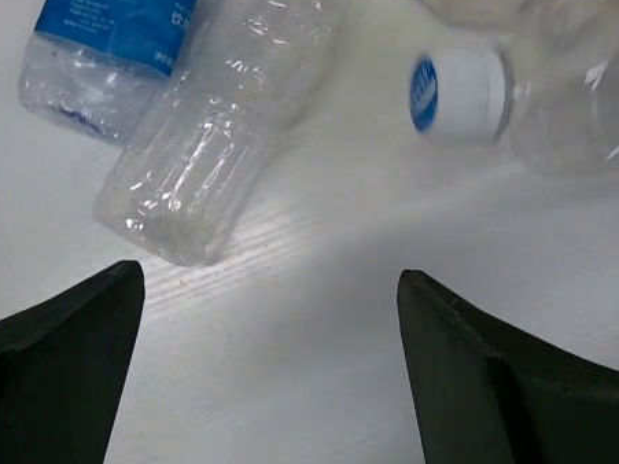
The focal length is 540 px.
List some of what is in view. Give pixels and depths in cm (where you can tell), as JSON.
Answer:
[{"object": "blue-and-white cap", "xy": [456, 95], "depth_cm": 27.6}, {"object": "plain clear bottle", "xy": [225, 116]}]

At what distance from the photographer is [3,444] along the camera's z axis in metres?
0.076

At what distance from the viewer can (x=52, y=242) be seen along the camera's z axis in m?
0.311

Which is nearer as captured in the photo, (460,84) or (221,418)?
(460,84)

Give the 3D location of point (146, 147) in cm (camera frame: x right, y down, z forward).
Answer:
(-9.6, -4.9, 31.1)

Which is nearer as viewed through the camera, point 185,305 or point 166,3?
point 166,3

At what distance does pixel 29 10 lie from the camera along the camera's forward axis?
12.53 inches

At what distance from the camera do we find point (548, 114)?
1.035ft

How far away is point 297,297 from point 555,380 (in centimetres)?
24.2

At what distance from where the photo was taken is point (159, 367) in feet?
1.010

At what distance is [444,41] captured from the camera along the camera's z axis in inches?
12.51

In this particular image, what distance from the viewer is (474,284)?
1.019ft

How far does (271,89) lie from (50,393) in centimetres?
25.1

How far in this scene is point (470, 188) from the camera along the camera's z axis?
1.028 ft

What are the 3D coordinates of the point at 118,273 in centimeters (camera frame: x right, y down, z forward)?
(-4.7, 1.0, 13.1)

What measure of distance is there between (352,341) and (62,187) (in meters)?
0.192

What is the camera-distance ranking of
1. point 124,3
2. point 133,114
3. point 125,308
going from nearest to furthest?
point 125,308
point 124,3
point 133,114

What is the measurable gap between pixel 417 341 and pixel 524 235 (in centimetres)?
21.5
